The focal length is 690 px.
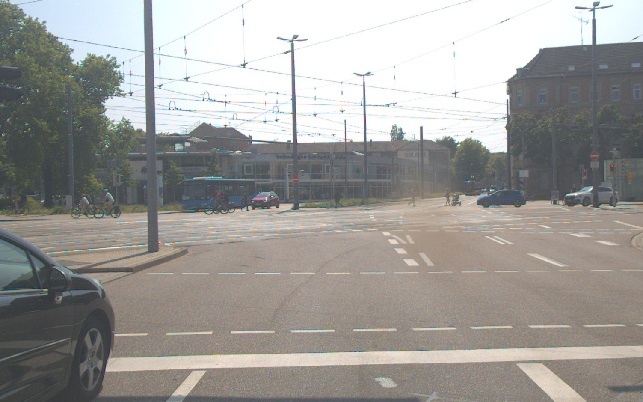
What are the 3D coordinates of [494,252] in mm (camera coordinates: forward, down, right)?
(18158, 1311, 4573)

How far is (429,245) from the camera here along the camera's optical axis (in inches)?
806

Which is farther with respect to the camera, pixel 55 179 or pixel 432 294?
pixel 55 179

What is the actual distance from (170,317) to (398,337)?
118 inches

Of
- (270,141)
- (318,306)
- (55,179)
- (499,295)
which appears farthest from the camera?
(55,179)

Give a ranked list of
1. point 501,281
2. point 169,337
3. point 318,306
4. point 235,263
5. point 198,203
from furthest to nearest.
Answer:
point 198,203, point 235,263, point 501,281, point 318,306, point 169,337

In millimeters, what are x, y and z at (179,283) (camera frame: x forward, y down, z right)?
(12122, 1361, -2472)

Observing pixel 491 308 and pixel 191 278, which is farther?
pixel 191 278

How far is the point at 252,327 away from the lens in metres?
8.07

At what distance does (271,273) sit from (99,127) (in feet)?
219

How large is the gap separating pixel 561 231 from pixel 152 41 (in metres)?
16.4

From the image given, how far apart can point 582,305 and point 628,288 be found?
88.3 inches

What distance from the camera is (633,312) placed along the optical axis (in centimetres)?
898

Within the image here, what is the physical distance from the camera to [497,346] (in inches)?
278

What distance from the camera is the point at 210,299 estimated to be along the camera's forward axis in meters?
10.2

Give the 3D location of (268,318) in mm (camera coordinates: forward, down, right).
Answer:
(8642, 1392, -653)

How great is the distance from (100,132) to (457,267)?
68.6 meters

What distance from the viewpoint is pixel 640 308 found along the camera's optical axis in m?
9.37

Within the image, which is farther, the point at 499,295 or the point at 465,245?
the point at 465,245

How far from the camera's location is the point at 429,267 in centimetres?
1487

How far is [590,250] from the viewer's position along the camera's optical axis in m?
18.8

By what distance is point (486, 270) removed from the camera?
1419 cm

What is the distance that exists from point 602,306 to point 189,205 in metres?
56.8
